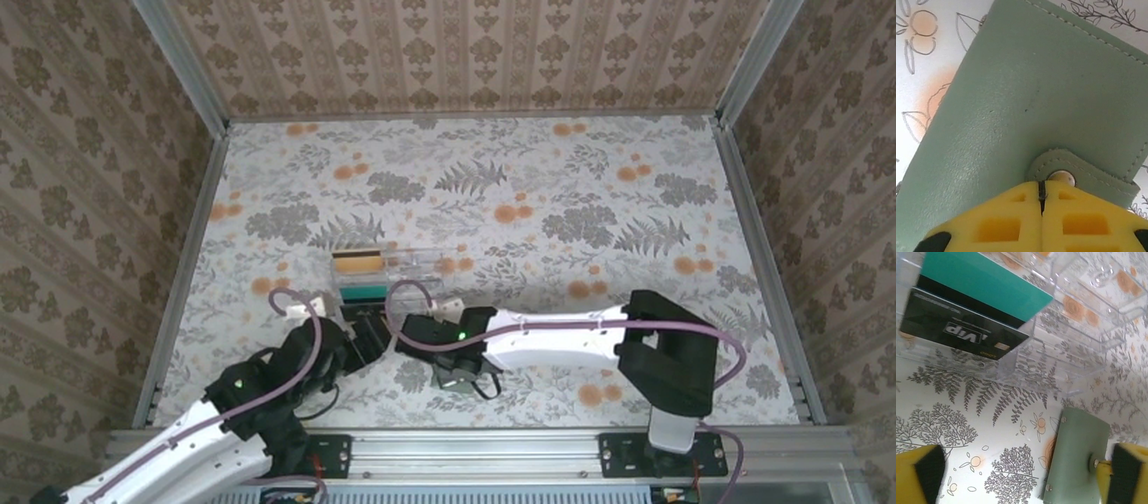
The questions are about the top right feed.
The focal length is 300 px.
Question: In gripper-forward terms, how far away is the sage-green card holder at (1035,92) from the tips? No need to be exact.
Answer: Around 2 cm.

